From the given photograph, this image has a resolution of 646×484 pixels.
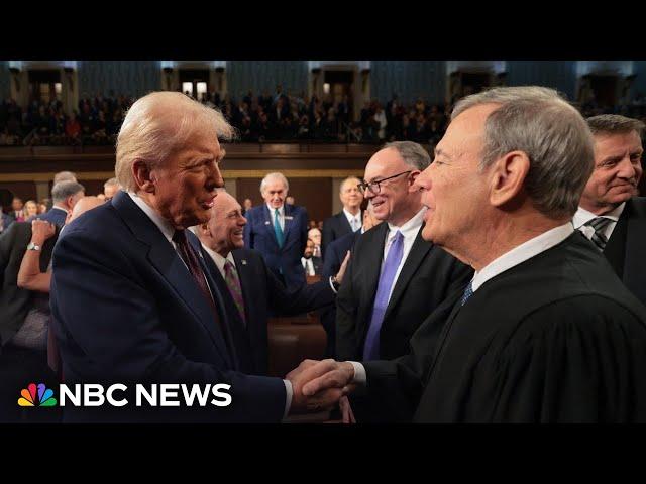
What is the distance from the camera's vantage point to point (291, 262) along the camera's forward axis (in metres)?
6.01

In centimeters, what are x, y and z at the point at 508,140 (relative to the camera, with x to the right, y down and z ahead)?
(41, -22, 121)

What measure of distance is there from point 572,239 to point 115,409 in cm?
132

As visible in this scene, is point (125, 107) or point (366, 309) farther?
point (125, 107)

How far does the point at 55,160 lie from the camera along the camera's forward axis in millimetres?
11164

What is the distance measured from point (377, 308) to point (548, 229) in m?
1.28

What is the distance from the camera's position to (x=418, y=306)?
2258mm

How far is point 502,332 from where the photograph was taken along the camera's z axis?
3.76ft

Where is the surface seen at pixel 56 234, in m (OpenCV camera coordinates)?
(-1.44, -0.04, 2.97)

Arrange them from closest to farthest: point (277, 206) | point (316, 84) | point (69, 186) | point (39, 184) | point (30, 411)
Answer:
point (30, 411)
point (69, 186)
point (277, 206)
point (39, 184)
point (316, 84)

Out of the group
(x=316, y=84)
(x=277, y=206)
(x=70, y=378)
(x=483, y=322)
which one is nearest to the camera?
(x=483, y=322)

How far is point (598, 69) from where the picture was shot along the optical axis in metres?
16.9

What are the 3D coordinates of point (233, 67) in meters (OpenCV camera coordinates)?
(-2.90, -5.68, 17.83)

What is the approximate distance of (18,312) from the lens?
110 inches

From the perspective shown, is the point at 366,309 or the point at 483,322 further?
the point at 366,309

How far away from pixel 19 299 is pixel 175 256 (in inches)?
65.6

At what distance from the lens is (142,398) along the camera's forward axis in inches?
63.5

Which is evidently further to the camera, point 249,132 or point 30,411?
point 249,132

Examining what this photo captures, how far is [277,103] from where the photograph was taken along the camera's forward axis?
519 inches

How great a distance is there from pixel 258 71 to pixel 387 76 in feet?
14.1

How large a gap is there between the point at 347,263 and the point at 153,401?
1.40 meters

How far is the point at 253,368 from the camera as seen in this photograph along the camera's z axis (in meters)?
2.28

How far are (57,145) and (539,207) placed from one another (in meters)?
11.9
